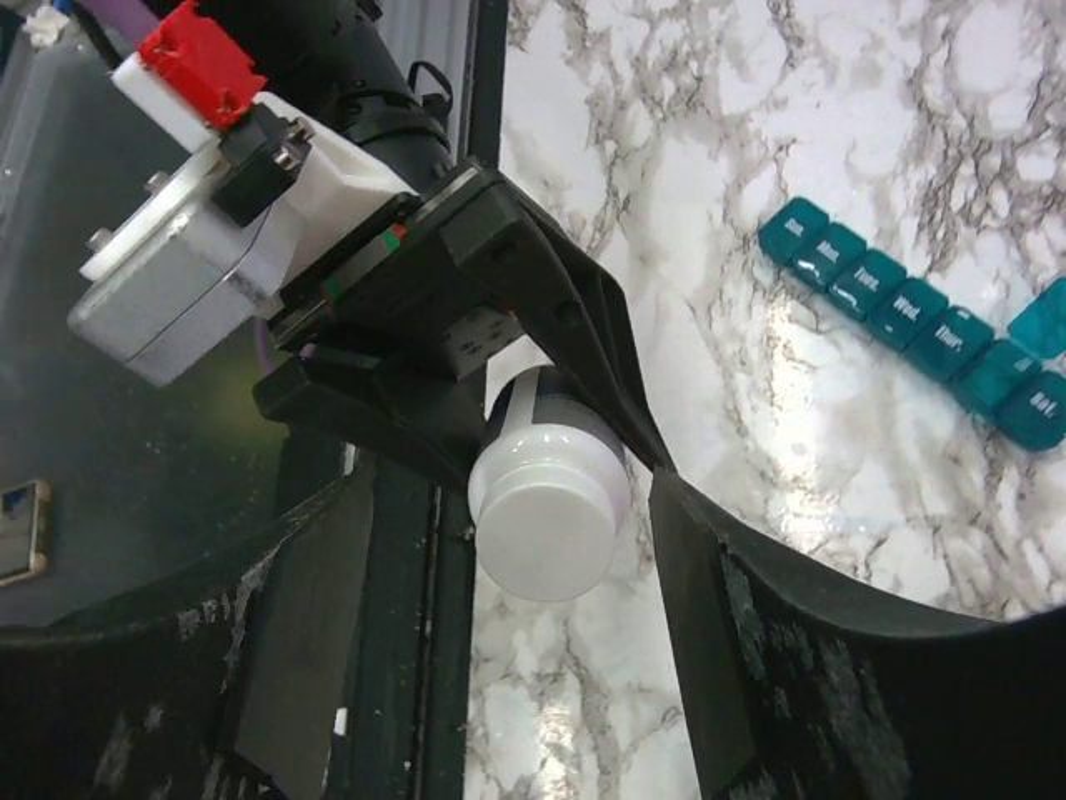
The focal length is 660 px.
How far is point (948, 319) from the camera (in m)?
0.37
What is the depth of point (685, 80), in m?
0.50
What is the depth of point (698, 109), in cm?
48.5
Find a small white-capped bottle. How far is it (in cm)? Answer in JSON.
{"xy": [550, 499], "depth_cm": 17.4}
